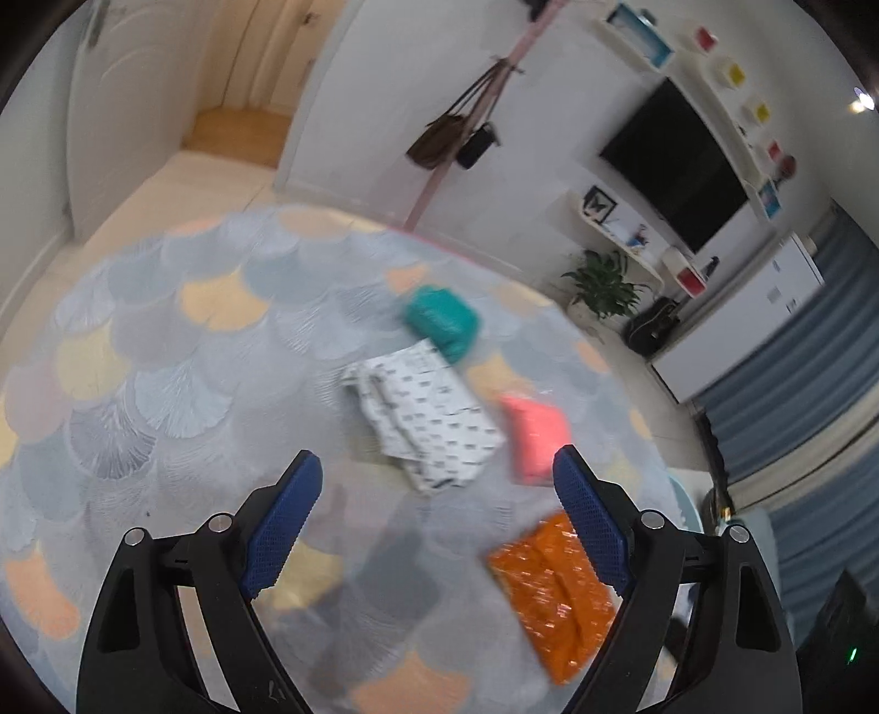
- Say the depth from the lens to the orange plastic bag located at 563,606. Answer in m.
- 0.154 meters.
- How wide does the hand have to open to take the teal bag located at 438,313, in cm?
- Looks like 5.0 centimeters.
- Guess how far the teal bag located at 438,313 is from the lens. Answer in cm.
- Roughly 21.5 centimeters.
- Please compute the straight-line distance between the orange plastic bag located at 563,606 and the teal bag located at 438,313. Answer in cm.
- About 20.1 centimeters.
